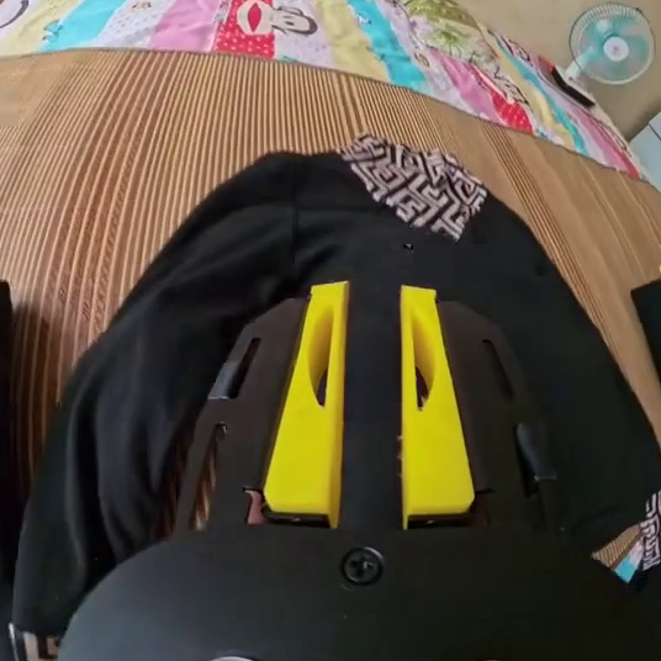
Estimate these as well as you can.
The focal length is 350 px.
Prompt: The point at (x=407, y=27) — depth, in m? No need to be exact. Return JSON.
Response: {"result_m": 0.93}

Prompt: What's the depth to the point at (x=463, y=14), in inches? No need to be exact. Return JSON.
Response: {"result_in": 39}

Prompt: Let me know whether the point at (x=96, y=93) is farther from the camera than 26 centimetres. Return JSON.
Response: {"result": true}

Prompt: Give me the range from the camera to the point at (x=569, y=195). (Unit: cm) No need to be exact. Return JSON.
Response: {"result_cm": 73}

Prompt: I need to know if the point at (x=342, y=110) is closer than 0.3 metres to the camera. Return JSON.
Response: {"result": false}

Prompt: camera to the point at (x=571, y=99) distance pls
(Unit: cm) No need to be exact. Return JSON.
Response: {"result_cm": 122}

